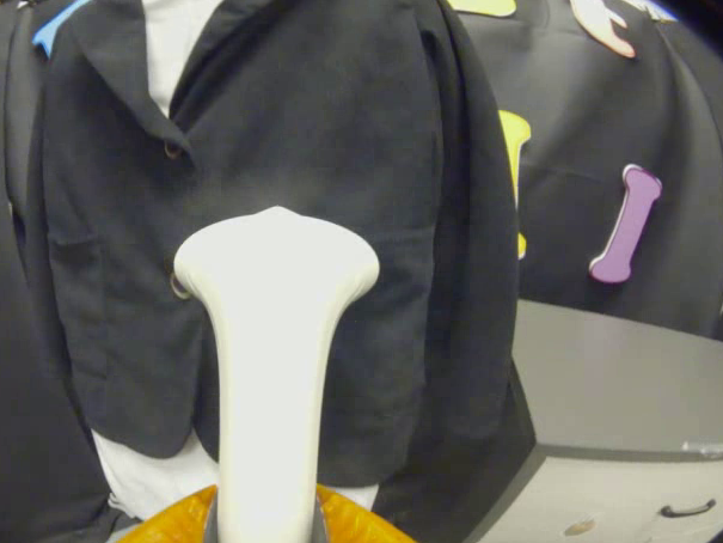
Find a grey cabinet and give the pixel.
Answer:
(630, 438)

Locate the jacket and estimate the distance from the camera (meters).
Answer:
[283, 199], 0.266 meters

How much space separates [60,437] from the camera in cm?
79.3

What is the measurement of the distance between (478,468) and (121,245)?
403 mm

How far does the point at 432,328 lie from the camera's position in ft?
1.112

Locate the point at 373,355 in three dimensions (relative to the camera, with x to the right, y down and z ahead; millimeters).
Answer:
(10, 70, 278)

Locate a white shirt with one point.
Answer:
(176, 31)

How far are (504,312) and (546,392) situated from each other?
0.290 feet

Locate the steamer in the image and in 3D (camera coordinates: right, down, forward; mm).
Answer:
(270, 378), at (-29, 40, 120)

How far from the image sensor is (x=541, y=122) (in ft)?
2.047

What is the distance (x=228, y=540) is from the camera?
84mm

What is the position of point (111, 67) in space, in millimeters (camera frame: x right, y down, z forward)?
(-191, -219, 234)

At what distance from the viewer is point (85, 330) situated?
0.288 m

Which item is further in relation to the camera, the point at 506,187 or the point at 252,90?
the point at 506,187

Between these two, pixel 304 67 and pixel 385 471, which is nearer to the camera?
pixel 304 67

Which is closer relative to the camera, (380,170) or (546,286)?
(380,170)

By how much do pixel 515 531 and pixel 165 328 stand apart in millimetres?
395

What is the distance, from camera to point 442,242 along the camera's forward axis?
0.319m

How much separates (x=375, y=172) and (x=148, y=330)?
230 mm

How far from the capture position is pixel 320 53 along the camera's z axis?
0.830 ft

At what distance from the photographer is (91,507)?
2.819 feet
